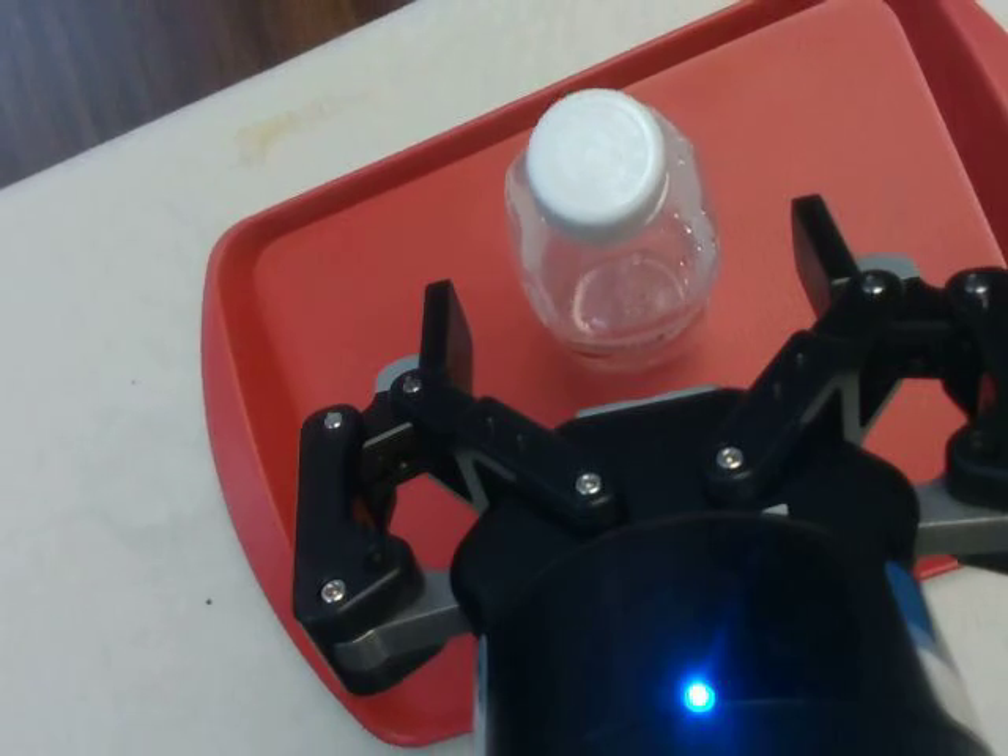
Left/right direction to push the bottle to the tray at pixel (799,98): right.
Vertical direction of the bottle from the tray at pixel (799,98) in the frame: down
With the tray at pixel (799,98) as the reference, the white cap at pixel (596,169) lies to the left in the picture.
